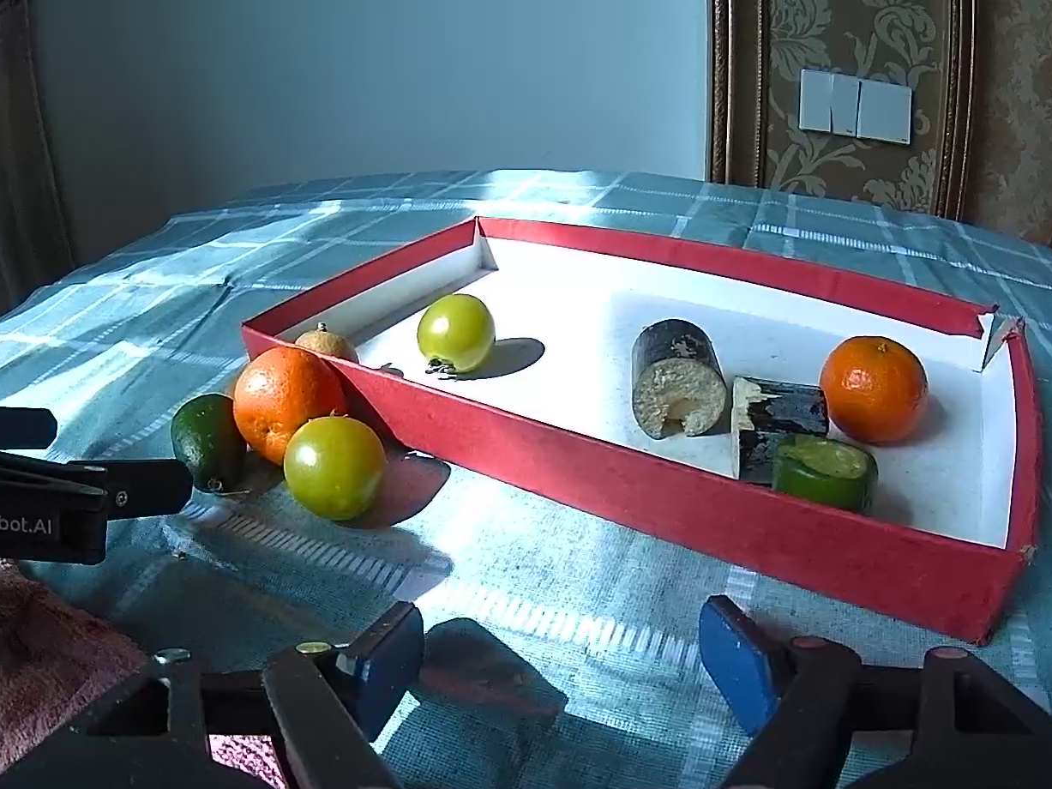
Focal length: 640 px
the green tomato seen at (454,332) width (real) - 3.4 centimetres
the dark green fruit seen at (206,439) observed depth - 21.2 centimetres
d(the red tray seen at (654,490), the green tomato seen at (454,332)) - 12.6 centimetres
